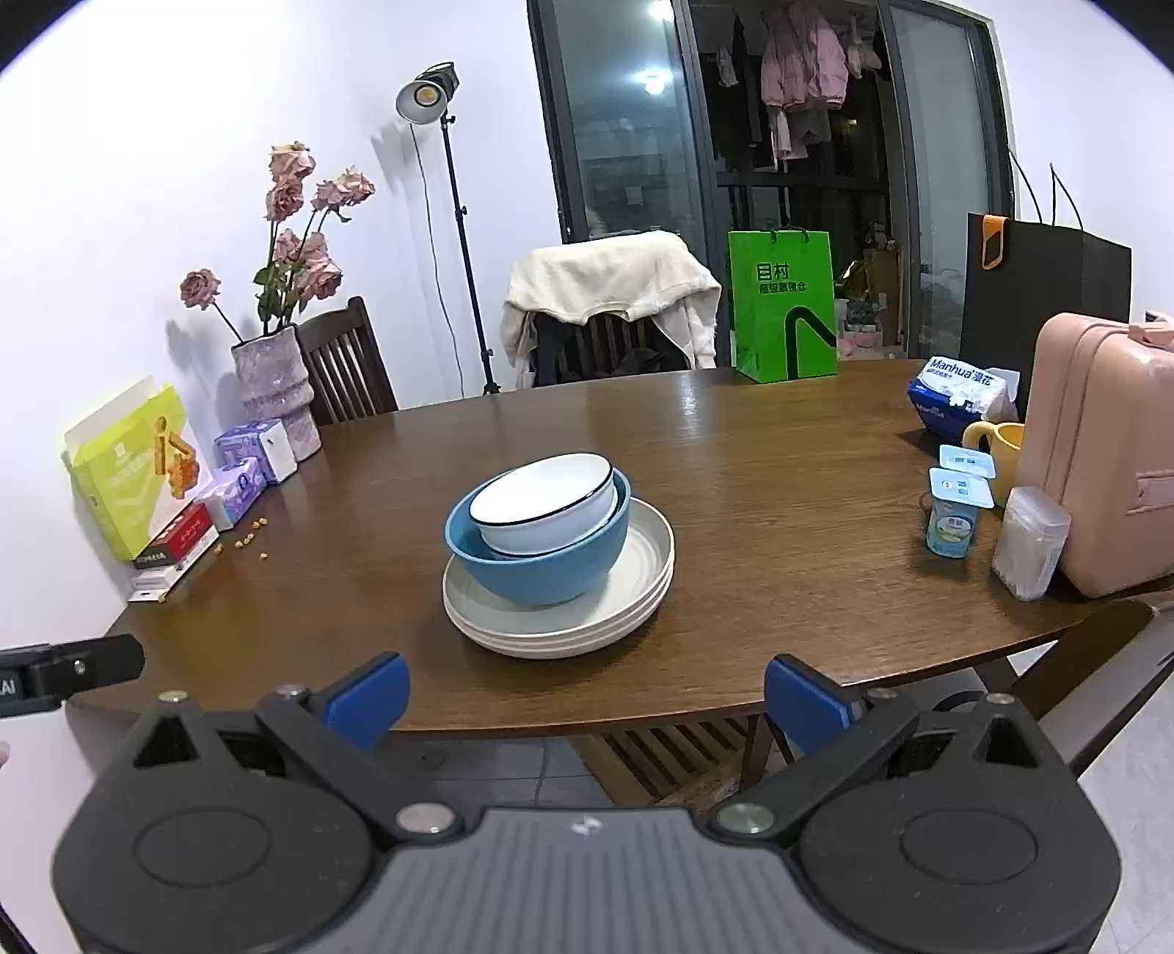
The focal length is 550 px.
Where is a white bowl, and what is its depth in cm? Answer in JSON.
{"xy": [548, 505], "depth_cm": 39.7}
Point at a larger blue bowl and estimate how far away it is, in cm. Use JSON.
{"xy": [564, 574], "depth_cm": 38.5}
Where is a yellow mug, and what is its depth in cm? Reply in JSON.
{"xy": [1004, 439], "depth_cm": 49.5}
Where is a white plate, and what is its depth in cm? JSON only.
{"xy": [646, 558], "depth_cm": 46.5}
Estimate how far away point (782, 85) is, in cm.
225.8
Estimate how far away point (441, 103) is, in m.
1.40
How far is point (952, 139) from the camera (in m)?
1.69
